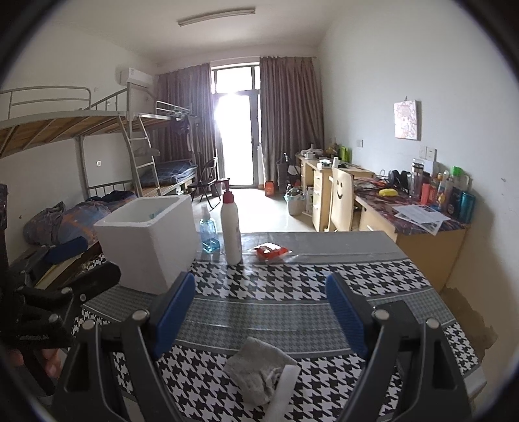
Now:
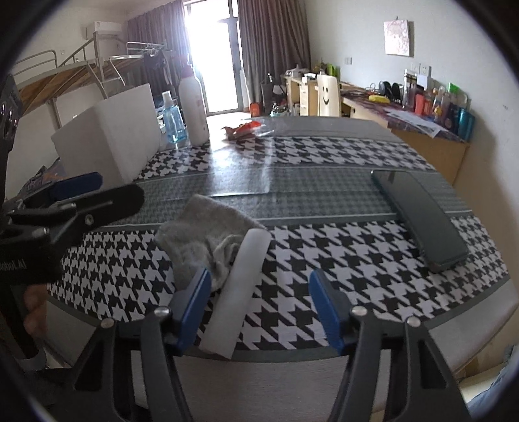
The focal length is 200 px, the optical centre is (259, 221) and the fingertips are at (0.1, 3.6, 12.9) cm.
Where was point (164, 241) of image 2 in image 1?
[233, 373]
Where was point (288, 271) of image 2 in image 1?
[310, 388]
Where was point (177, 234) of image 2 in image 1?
[241, 369]
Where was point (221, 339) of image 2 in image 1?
out of view
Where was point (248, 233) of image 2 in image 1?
[285, 367]
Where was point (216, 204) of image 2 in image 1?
[264, 346]
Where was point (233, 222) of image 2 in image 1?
[275, 359]
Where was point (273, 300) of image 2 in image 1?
[300, 405]
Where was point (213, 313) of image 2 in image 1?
[265, 415]
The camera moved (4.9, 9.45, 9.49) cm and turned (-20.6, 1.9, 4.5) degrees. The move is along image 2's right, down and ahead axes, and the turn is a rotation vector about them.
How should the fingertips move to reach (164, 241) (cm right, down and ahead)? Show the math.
Same point in image 1: (233, 373)
Lens distortion: significant, but it mostly cancels in the depth
With the camera's turn undone = (233, 373) rotated by (20.6, -1.9, -4.5) degrees = (239, 283)
Parallax in x = 239 - 164 = 75 px
Pixels from centre = 239 - 259 = -20 px
Depth = (focal length * move right - pixels from centre * move ahead) / parallax = (200 * 4.9 - (-20) * 9.49) / 75 = (980 - (-189.8)) / 75 = 1169.8 / 75 = 15.6 cm
Right of the camera: about -8.2 cm
Down from the camera: about 1.7 cm
Offset = (right, down, depth) - fingertips = (-8.2, 1.7, 15.6) - (0.1, 3.6, 12.9) = (-8.3, -1.9, 2.7) cm
Between the fingers? no
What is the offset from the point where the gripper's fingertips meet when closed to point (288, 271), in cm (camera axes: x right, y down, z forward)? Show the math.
Same point in image 1: (310, 388)
Lens distortion: too large to triangulate
Estimated depth: about 15.8 cm
Right of the camera: about 2.4 cm
Down from the camera: about 4.1 cm
Offset = (right, down, depth) - fingertips = (2.4, 4.1, 15.8) - (0.1, 3.6, 12.9) = (2.3, 0.5, 2.9) cm
Between the fingers? no
